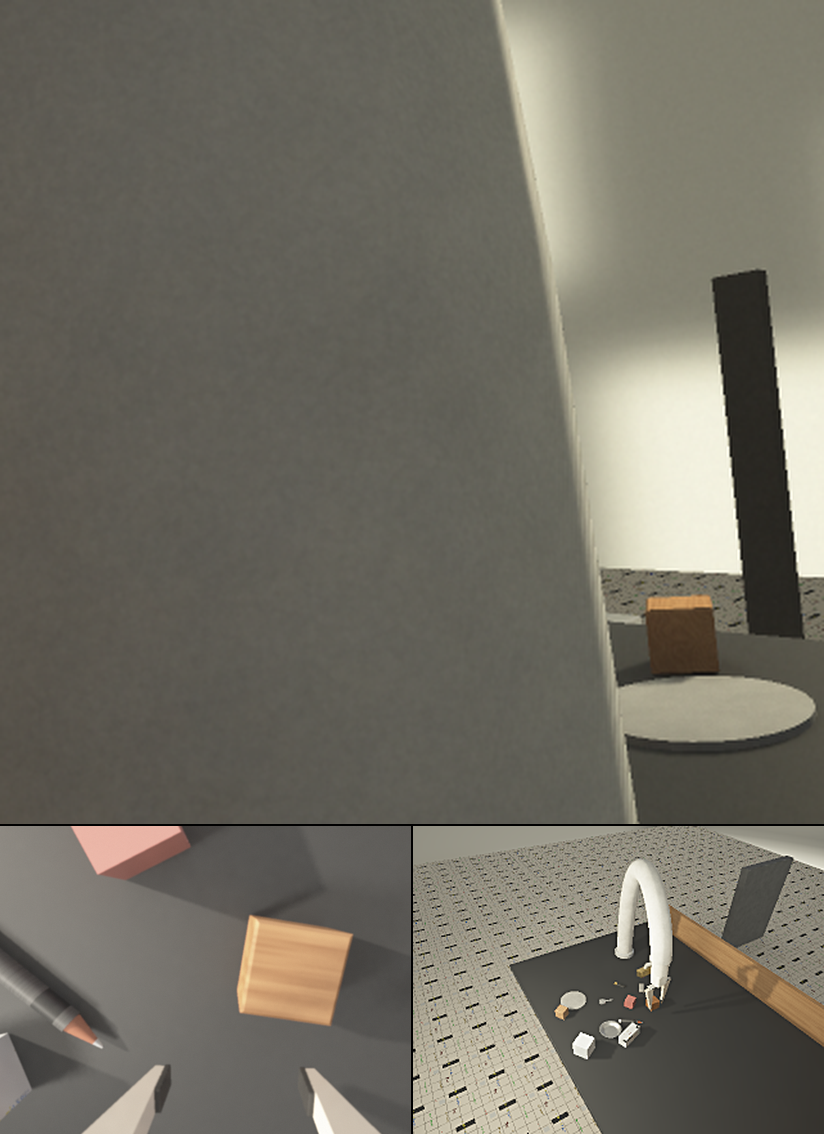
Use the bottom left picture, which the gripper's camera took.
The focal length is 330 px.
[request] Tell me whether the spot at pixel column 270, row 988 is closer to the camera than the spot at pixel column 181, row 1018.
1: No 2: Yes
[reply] 2
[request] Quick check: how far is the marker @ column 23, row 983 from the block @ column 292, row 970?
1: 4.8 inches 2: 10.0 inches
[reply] 1
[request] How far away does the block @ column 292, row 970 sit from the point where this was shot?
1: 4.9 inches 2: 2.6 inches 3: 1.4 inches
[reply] 1
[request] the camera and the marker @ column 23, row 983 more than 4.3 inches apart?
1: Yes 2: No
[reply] 1
